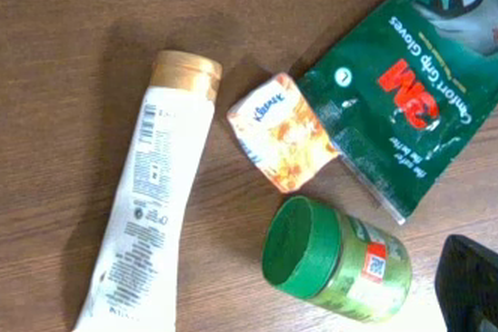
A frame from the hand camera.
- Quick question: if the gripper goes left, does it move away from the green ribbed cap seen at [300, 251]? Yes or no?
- yes
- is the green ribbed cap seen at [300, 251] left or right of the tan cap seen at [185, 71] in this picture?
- right
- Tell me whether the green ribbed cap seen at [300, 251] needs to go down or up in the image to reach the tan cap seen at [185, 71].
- up
